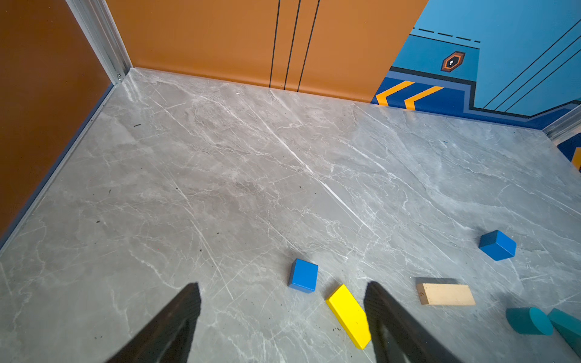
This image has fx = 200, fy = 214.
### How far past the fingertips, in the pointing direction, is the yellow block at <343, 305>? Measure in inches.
4.0

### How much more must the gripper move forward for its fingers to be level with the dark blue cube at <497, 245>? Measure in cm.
18.2

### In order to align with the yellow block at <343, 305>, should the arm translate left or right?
right

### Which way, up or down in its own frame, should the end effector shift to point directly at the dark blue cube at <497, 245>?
down

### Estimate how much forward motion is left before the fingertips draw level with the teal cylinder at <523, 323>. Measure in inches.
4.0

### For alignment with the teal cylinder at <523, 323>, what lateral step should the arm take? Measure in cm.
right 33.5

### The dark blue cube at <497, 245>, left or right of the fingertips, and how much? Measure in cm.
right 34.8

